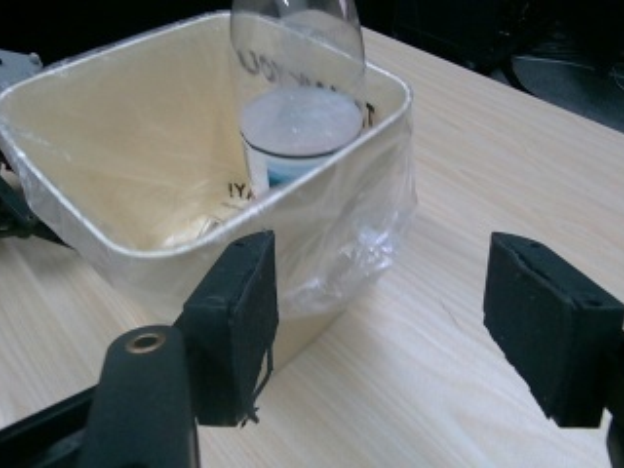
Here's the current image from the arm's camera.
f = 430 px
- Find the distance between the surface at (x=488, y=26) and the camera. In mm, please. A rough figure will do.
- It's about 1547 mm away.
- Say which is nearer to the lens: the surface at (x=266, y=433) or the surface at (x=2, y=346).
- The surface at (x=266, y=433) is closest.
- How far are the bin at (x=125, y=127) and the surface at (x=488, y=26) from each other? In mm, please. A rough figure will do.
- I'd say 1664 mm.
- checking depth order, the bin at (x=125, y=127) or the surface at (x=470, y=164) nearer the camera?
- Going with the bin at (x=125, y=127).
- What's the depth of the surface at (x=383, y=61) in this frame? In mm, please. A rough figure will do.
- Somewhere near 522 mm.
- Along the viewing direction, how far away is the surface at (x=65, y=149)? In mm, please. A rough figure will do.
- It's roughly 242 mm from the lens.
